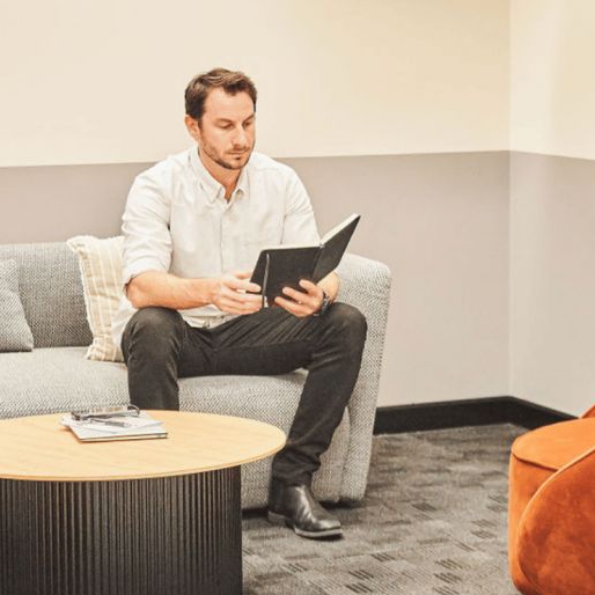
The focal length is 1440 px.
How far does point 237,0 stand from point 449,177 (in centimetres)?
105

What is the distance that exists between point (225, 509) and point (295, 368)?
1057 mm

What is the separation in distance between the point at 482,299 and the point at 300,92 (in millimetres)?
1086

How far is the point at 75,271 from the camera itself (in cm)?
464

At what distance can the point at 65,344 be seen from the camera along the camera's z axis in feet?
15.3

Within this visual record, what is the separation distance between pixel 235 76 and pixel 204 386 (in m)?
0.90

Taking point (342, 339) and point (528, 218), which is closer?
point (342, 339)

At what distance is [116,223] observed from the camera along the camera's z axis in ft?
16.4

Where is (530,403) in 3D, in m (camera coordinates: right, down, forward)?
(0.89, 0.40, 5.48)

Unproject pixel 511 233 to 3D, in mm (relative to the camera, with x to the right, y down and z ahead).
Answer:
(821, -247, 5523)

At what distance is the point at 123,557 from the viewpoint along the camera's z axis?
316 cm

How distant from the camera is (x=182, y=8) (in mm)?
4983

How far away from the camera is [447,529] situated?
4072mm

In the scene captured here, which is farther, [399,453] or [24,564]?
[399,453]

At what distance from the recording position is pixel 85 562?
10.3ft

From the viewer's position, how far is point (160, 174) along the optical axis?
167 inches

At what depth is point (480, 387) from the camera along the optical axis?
5.58m

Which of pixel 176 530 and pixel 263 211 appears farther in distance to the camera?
pixel 263 211

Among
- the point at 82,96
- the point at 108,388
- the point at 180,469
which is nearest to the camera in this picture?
the point at 180,469

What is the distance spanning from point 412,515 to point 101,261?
1.25m

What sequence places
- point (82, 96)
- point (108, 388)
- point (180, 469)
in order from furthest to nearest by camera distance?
1. point (82, 96)
2. point (108, 388)
3. point (180, 469)

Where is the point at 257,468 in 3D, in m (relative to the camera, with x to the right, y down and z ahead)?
(-0.12, 0.50, 4.19)

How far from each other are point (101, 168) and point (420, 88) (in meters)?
1.24
